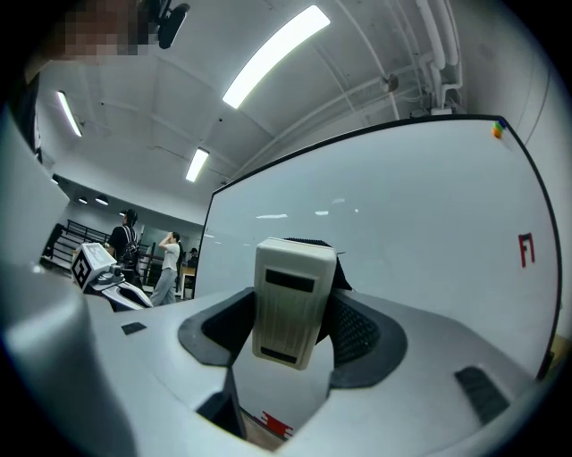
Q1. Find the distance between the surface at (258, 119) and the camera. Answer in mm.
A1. 2080

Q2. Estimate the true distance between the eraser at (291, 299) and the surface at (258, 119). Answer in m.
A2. 2.863

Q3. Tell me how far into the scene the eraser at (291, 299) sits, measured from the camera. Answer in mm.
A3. 83

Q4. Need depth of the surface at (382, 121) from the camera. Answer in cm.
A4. 161.9

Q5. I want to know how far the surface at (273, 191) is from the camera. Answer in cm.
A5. 40.2

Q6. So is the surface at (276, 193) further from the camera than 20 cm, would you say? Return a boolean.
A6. true

